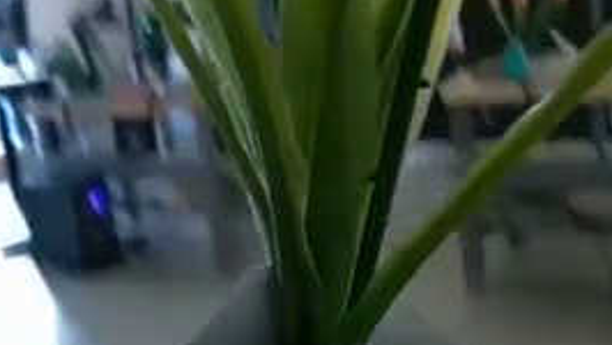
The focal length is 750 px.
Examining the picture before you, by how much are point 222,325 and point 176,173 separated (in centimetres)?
361.0

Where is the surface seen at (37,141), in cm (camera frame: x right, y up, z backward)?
(-149.1, 17.4, -404.1)

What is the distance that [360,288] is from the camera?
0.10 metres

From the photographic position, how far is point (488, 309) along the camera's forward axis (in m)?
2.90

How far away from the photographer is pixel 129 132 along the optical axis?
3.85m

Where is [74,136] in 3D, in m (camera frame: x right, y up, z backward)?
(-1.243, 0.192, -3.922)

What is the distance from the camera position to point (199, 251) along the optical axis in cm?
389.8

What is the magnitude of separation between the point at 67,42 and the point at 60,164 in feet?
2.19

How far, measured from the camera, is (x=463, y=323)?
281.6cm

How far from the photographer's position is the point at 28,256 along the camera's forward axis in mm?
3985

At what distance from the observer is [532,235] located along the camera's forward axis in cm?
357.2

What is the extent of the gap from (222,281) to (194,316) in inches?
14.61

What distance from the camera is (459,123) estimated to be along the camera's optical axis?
9.687 feet

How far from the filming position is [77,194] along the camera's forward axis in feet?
11.81

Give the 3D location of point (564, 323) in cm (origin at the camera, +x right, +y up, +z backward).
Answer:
(91.2, -53.5, -272.6)
